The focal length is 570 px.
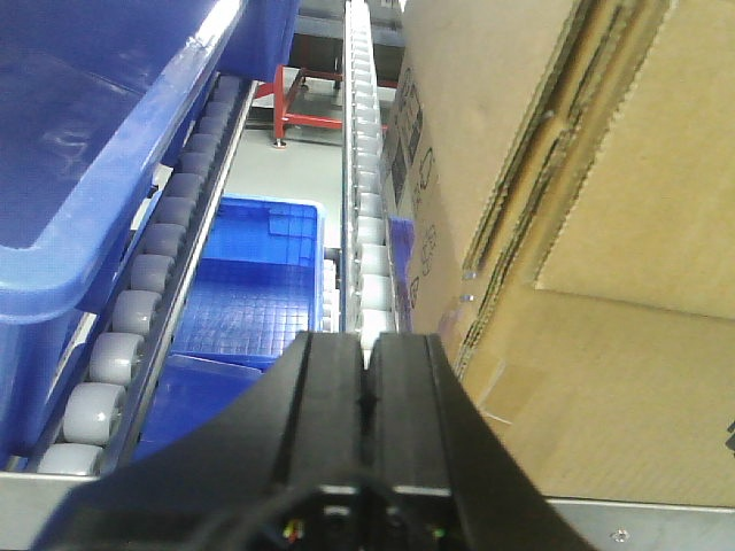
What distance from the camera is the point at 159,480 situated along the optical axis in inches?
2.52

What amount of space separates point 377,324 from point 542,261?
211mm

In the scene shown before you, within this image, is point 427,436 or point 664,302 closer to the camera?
point 427,436

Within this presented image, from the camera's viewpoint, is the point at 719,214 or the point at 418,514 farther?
the point at 719,214

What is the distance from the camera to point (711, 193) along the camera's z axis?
6.65 inches

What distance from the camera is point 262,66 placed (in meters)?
0.66

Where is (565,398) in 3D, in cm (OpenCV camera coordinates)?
(8.9, 6.2, 23.8)

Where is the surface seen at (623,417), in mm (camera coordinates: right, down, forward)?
(117, 73, 247)

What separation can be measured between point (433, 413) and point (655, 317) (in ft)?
0.50

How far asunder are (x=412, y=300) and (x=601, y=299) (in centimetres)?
16.2

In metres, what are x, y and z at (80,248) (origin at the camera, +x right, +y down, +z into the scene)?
(-0.095, 0.000, 0.199)

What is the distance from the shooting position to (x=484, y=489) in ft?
0.23

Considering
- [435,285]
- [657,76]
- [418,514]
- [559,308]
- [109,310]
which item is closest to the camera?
[418,514]

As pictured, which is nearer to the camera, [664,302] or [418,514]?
[418,514]

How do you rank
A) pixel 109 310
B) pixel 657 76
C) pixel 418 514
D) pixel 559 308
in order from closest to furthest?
pixel 418 514 → pixel 657 76 → pixel 559 308 → pixel 109 310

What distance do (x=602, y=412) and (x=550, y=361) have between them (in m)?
0.04

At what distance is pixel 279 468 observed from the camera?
0.07 m

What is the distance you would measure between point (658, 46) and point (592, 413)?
160 millimetres

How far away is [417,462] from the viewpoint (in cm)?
7.5

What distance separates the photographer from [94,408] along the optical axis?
1.006 ft

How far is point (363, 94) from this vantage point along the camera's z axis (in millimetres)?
670

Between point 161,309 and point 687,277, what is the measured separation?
1.022ft

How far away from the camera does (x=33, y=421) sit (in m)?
0.28
